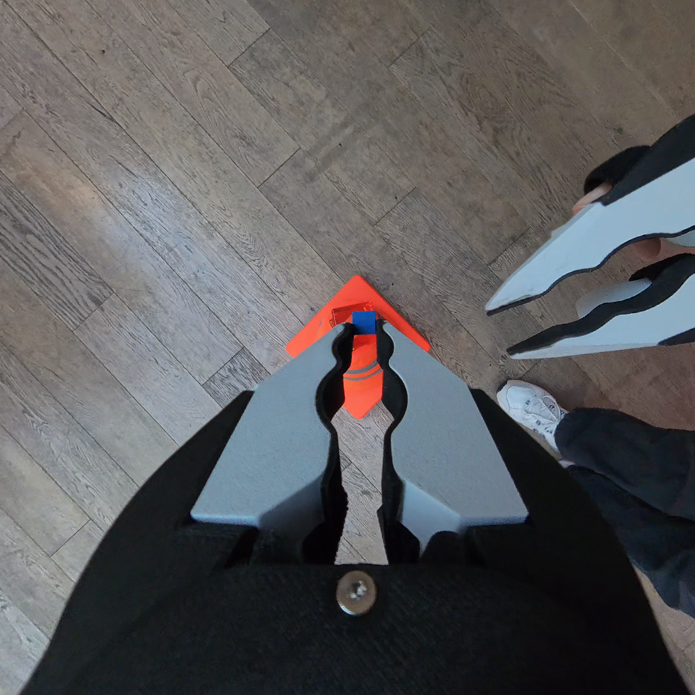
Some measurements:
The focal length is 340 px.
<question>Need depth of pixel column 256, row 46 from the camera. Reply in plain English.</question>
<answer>Looks like 99.2 cm.</answer>
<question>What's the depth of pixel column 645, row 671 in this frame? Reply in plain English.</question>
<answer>Pixel column 645, row 671 sits about 4.2 cm away.</answer>
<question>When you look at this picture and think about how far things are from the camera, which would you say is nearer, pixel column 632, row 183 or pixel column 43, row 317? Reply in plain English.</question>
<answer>Should be pixel column 632, row 183.</answer>
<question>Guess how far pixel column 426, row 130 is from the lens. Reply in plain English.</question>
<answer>About 96.1 cm from the camera.</answer>
